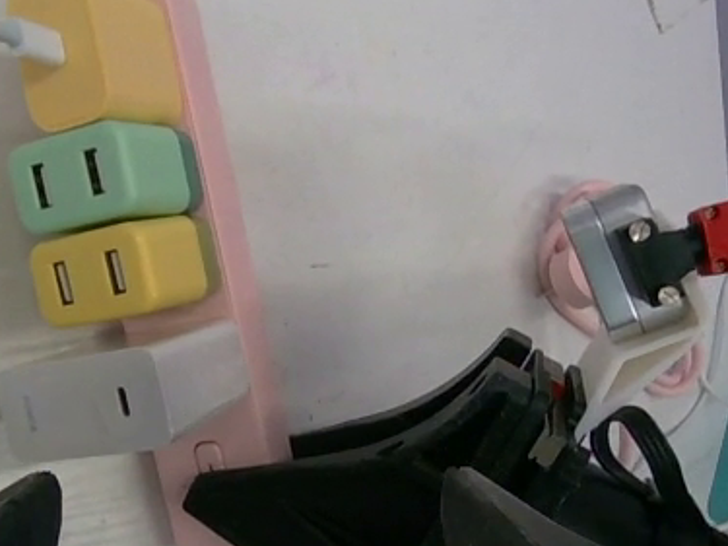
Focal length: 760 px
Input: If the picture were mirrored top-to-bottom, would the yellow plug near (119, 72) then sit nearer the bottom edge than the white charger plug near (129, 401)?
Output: yes
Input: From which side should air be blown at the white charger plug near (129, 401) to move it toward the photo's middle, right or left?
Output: left
